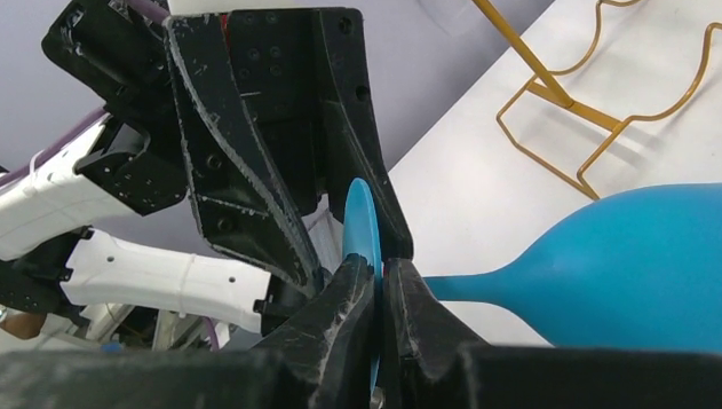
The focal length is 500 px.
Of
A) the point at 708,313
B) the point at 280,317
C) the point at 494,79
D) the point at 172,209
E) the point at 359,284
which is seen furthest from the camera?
the point at 172,209

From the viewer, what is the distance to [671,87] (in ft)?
1.499

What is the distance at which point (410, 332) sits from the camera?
86 millimetres

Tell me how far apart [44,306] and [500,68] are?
0.609 m

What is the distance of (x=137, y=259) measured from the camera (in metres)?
0.496

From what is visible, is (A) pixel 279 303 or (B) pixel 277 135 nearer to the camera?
(B) pixel 277 135

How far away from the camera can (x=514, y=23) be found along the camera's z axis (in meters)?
0.732

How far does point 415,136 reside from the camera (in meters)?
0.801

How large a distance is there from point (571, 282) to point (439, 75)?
0.636 metres

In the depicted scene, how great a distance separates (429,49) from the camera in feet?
2.390

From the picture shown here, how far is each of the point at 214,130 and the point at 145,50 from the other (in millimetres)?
108

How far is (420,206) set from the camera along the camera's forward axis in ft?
2.168

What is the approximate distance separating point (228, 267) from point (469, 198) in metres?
0.289

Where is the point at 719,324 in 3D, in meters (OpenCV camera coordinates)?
(0.113, 0.038, 0.148)

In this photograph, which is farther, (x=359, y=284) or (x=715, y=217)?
(x=715, y=217)

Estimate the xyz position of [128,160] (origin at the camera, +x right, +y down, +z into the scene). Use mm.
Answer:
(-146, -27, 317)

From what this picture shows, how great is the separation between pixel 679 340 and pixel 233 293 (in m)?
0.419

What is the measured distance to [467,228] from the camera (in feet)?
1.870

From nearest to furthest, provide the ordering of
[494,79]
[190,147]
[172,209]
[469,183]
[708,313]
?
1. [708,313]
2. [190,147]
3. [469,183]
4. [494,79]
5. [172,209]

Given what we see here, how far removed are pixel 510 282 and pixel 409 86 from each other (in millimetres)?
619

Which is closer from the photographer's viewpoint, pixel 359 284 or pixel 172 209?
pixel 359 284

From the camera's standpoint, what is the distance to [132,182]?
335mm

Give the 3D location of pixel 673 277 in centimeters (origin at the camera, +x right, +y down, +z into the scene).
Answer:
(10.0, 2.3, 15.2)
